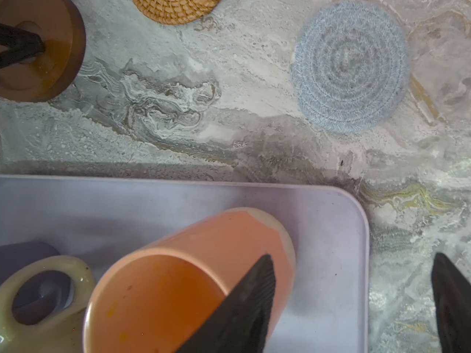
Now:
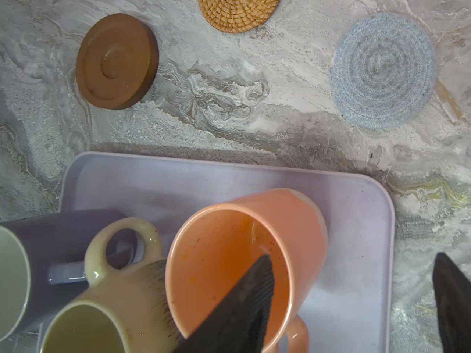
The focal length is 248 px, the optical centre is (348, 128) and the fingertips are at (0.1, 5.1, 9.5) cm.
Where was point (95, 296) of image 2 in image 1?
out of view
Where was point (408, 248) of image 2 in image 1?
[385, 261]
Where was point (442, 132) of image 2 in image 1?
[418, 133]
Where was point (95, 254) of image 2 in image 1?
out of view
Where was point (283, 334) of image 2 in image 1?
out of view
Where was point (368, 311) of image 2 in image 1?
[344, 333]
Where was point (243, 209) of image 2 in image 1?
[179, 254]
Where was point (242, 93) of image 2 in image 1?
[189, 96]
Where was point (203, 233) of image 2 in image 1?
[134, 280]
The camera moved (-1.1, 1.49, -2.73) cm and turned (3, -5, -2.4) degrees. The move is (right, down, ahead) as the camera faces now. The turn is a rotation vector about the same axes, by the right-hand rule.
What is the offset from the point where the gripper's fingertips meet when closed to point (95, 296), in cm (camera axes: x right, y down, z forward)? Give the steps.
In image 1: out of view, so can't triangulate
Depth by eye: about 18.3 cm
Right of the camera: about -18.7 cm
Down from the camera: about 11.6 cm
Offset = (right, down, depth) - fingertips = (-18.7, 11.6, 18.3) - (0.1, 5.1, 9.5) = (-18.8, 6.5, 8.8) cm
Would closing now pinch that exact spot? no
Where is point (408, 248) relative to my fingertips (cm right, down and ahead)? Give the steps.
In image 1: (385, 261)
Lens distortion: small
With the camera's turn undone = (385, 261) rotated by (-3, 5, 2.4) degrees = (403, 283)
Parallax in y = 283 - 248 = 35 px
Pixels from centre = 283 - 128 = 155 px
Depth = (focal length * move down - pixels from centre * move ahead) / parallax = (248 * 1.49 - 155 * (-2.73)) / 35 = (369.52 - (-423.15)) / 35 = 792.67 / 35 = 22.6 cm
Right of the camera: about 5.5 cm
Down from the camera: about 10.2 cm
Offset = (right, down, depth) - fingertips = (5.5, 10.2, 22.6) - (0.1, 5.1, 9.5) = (5.4, 5.1, 13.1) cm
Would closing now pinch that exact spot? no
